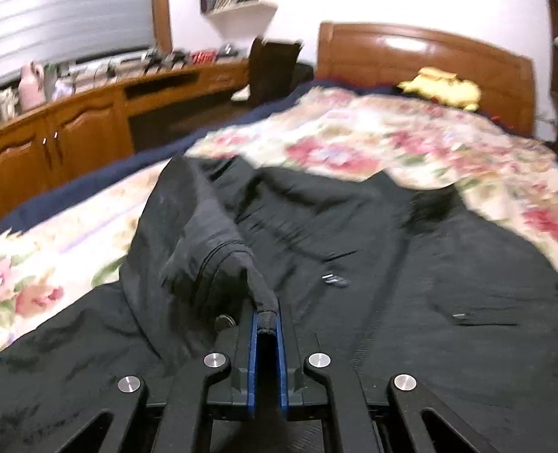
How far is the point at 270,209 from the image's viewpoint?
0.40 meters

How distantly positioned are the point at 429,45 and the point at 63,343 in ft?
6.50

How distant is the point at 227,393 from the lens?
0.07m

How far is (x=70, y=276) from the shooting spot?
1.034 feet

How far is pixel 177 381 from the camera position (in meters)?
0.07

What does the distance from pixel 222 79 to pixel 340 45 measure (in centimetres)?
78.9

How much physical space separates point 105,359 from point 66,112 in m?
1.07

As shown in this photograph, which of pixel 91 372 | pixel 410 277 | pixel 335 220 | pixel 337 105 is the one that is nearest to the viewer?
pixel 91 372

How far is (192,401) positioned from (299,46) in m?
1.66

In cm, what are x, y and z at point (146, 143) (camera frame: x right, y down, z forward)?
(-65.6, -42.1, 128.3)

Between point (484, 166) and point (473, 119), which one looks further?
point (473, 119)

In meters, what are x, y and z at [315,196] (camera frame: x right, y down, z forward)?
(0.054, -0.044, 0.419)

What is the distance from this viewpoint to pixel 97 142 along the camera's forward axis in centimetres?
99.1

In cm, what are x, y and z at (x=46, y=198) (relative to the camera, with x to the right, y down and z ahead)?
(-52.2, -7.0, 48.9)

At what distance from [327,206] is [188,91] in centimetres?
132.0

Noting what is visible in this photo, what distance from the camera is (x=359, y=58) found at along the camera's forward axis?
4.980 feet

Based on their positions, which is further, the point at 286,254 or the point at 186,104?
the point at 186,104

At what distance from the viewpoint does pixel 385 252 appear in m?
0.34

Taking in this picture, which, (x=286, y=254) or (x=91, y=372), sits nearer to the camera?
(x=91, y=372)

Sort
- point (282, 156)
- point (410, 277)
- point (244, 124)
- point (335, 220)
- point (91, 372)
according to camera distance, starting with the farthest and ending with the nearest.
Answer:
point (244, 124), point (282, 156), point (335, 220), point (410, 277), point (91, 372)

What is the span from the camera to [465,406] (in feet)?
0.48

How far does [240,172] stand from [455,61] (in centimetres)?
165.3

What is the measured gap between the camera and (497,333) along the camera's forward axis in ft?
0.67
